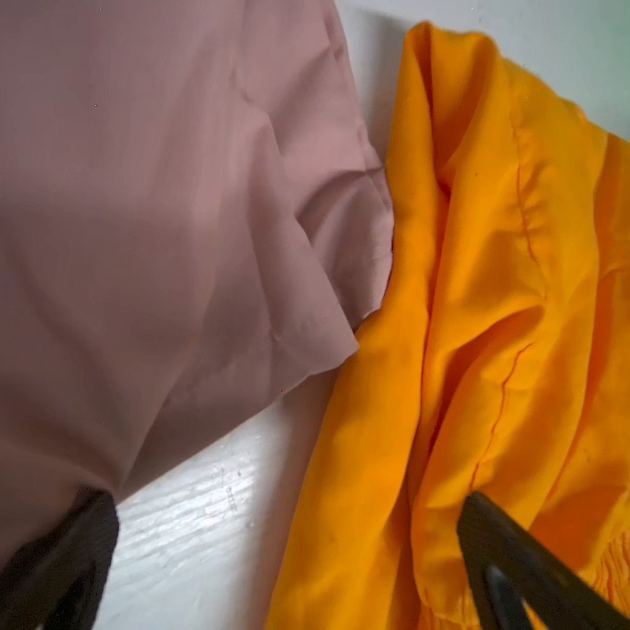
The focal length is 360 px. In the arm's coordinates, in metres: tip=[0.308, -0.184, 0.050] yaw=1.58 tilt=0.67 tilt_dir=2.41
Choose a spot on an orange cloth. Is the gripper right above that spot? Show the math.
Orange cloth: at (569, 268)
Going straight down, the gripper lands at: (228, 455)
Offset right in the image ≈ 0.117 m
Offset up in the image ≈ 0.065 m
Image right, in the arm's axes = (cos(yaw), sin(yaw)) = (cos(1.58), sin(1.58)) = (-0.009, 1.000)
Image up, in the arm's axes = (-sin(yaw), cos(yaw)) = (-1.000, -0.009)
Move = offset right × image right + offset up × image up = 0.117 × (-0.009, 1.000) + 0.065 × (-1.000, -0.009) = (-0.066, 0.116) m
Goal = tip + move = (0.308, -0.184) + (-0.066, 0.116) = (0.242, -0.068) m
Distance to move = √((-0.066)² + 0.116²) = 0.133 m
Lined up (within 0.02 m)? 0.133 ≥ 0.02, so no
